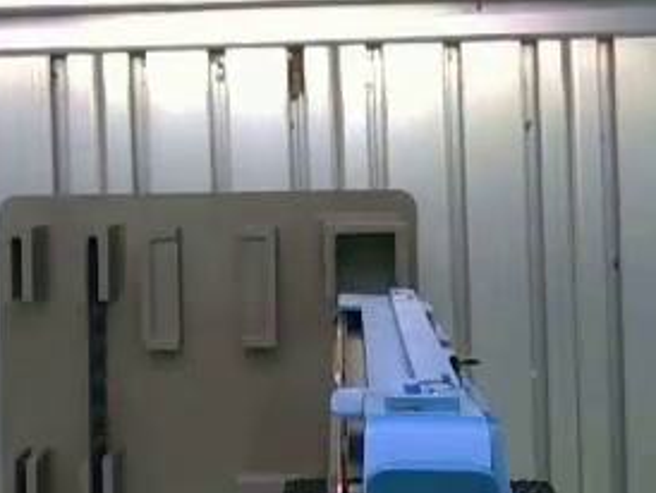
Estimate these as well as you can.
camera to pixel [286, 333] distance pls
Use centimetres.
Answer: 47.8 cm.
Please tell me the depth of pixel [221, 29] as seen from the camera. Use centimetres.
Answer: 47.3 cm.
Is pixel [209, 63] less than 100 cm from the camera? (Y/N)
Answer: Y.
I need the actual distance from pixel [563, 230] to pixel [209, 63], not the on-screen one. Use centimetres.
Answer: 20.0 cm.
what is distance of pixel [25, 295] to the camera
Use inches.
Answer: 17.9 in.
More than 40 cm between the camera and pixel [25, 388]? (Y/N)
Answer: Y.
